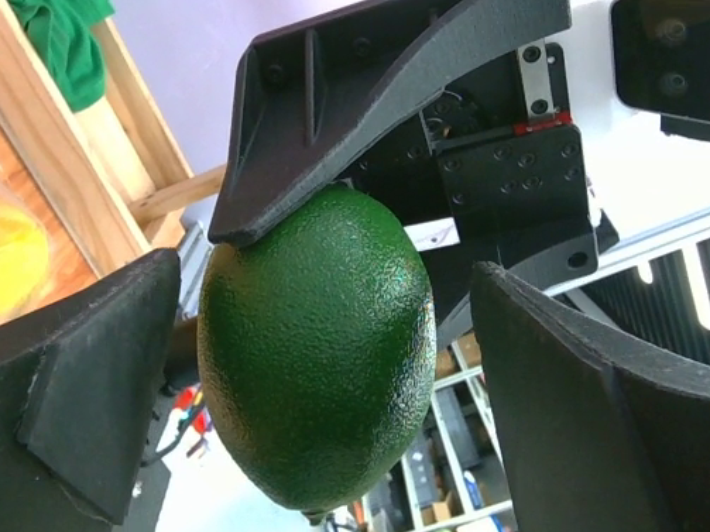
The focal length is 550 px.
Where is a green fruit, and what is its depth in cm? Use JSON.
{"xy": [318, 321], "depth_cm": 12.1}
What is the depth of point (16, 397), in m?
0.07
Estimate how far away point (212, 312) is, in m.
0.13
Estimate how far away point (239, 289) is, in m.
0.13
